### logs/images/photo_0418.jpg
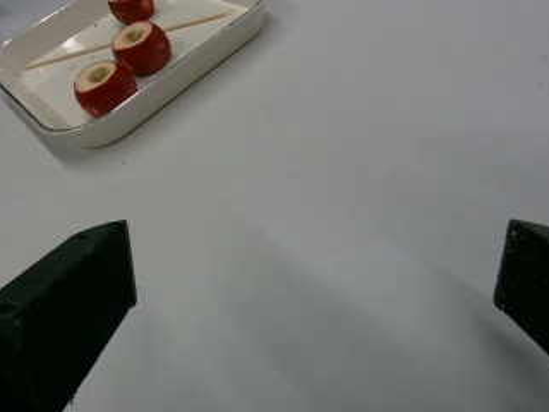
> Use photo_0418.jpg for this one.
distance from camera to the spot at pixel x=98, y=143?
About 0.186 m
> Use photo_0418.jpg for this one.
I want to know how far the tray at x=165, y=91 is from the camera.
About 0.190 m
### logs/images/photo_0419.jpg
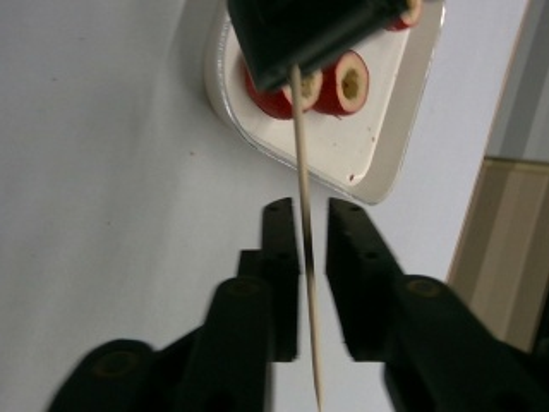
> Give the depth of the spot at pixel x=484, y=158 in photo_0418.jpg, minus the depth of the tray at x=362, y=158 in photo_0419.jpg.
-0.091 m
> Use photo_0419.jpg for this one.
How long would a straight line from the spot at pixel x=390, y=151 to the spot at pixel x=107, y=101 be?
About 0.170 m
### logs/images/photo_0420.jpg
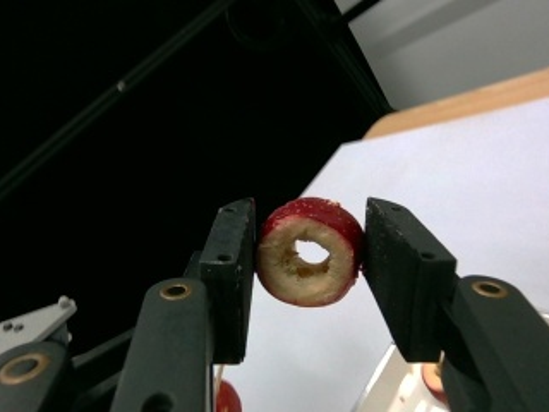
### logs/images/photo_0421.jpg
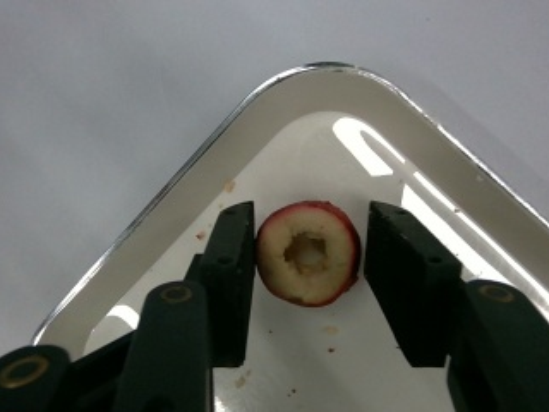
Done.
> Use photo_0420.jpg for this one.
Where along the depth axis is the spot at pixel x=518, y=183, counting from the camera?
About 0.300 m
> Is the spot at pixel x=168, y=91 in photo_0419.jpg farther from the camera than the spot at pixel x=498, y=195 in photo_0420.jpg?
No
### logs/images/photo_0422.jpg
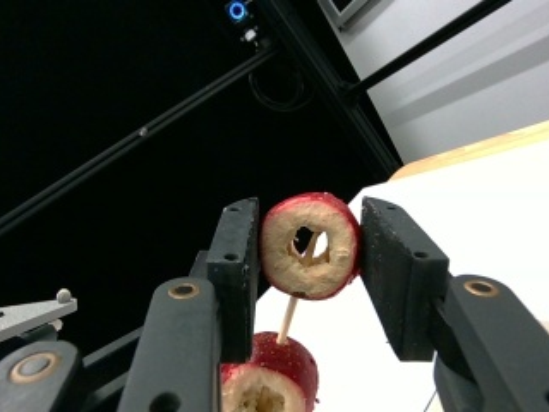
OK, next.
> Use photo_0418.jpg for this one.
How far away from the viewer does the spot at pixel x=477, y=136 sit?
About 0.141 m
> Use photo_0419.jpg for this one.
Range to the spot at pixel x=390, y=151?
About 0.231 m
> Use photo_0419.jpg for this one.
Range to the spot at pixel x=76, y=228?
About 0.113 m
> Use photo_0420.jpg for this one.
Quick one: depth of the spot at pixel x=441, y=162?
About 0.401 m
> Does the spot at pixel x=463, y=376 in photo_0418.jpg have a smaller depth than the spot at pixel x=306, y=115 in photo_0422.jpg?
Yes
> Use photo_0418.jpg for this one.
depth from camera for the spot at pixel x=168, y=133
About 0.186 m
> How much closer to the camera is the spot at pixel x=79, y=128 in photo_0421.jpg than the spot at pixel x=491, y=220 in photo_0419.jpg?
1.272 m
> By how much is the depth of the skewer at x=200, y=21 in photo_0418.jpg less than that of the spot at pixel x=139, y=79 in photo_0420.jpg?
1.052 m
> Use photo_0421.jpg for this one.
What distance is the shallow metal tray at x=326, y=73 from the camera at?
About 0.101 m
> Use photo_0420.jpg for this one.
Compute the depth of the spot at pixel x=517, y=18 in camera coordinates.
About 1.289 m
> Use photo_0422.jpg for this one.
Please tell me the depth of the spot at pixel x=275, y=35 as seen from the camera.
About 1.504 m
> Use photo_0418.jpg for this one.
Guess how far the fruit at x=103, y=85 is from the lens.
About 0.184 m
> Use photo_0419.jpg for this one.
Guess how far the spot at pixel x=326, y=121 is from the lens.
About 0.191 m
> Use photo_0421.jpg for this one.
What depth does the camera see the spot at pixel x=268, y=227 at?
About 0.089 m
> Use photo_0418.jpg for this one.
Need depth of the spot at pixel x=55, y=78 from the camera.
About 0.243 m
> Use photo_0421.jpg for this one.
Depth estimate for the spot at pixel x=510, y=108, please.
About 0.109 m
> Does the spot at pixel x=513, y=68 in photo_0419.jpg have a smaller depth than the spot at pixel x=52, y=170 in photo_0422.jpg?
No
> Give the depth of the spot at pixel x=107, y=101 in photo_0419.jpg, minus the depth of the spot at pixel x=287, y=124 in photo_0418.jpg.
-0.057 m
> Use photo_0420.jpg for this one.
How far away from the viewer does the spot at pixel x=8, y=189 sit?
About 1.143 m
